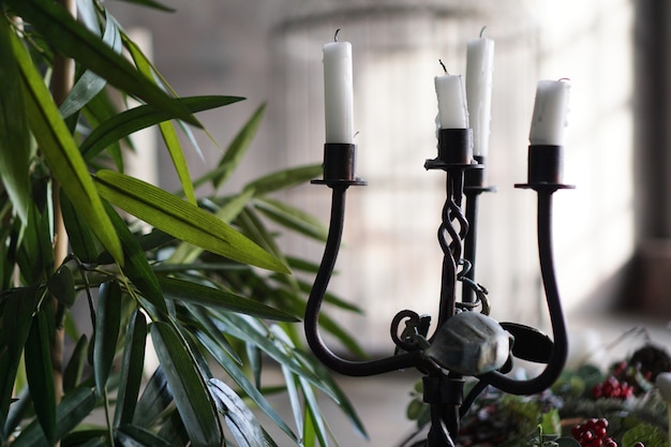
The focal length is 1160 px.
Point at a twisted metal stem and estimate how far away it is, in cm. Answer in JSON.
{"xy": [451, 243], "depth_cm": 87.9}
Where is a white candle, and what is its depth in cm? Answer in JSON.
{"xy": [479, 91], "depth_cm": 93.4}
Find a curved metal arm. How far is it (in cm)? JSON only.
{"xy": [551, 306], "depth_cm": 81.0}
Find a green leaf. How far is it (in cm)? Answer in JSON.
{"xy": [62, 151], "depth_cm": 75.9}
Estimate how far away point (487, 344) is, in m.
0.783
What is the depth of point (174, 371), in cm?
87.0
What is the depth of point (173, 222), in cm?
88.8
